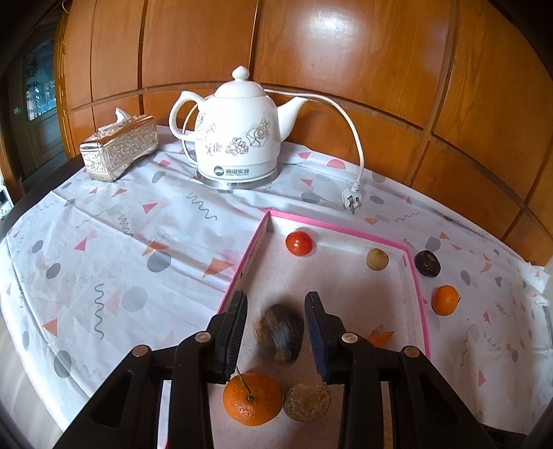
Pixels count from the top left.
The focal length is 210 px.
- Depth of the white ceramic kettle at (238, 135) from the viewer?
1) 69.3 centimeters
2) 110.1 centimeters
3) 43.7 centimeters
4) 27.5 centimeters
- 4) 27.5 centimeters
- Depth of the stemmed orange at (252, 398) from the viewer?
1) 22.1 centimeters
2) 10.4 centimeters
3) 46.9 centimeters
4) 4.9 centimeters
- 2) 10.4 centimeters
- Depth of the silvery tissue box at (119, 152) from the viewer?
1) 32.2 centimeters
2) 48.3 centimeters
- 1) 32.2 centimeters
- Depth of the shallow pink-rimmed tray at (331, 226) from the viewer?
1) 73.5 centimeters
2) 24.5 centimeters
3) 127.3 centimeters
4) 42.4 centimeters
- 2) 24.5 centimeters
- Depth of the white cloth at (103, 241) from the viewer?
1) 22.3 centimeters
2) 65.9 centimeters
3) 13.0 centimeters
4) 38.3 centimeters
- 1) 22.3 centimeters
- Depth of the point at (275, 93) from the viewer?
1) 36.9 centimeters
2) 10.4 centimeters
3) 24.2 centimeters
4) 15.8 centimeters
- 1) 36.9 centimeters
